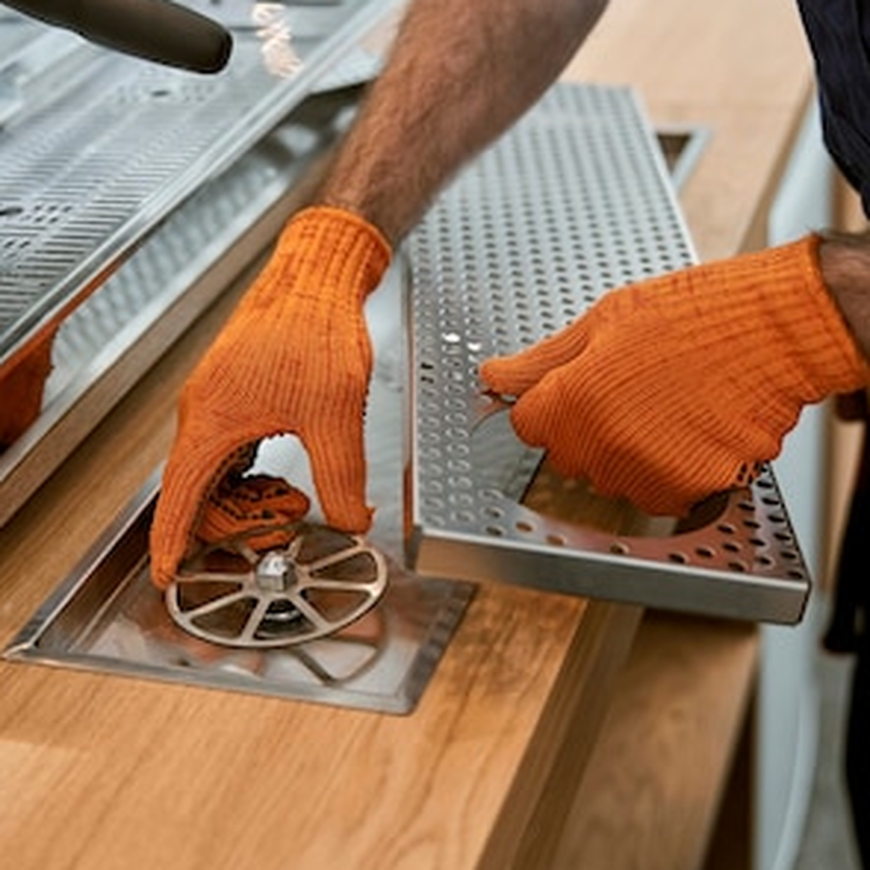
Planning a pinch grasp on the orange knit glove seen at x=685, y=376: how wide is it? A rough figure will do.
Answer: approx. 10 centimetres
